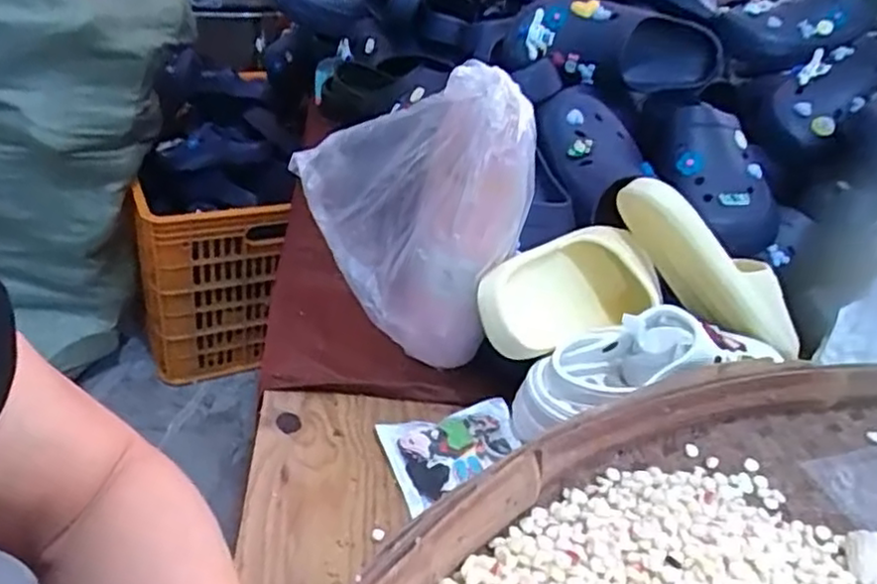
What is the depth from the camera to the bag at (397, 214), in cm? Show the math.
Opposite edges: (338, 131), (463, 366)
Physical size across the view ~ 21.9 cm
Size in pixels = sqrt((463 - 338)**2 + (366 - 131)**2) = 266 px
Focal length ~ 680 px
Distance = focal length * physical size / size in pixels = 680 * 21.9 / 266 = 56.0 cm
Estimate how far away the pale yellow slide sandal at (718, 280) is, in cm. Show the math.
Opposite edges: (616, 196), (799, 346)
Physical size across the view ~ 22.1 cm
Size in pixels = sqrt((799 - 616)**2 + (346 - 196)**2) = 237 px
Distance = focal length * physical size / size in pixels = 680 * 22.1 / 237 = 63.4 cm
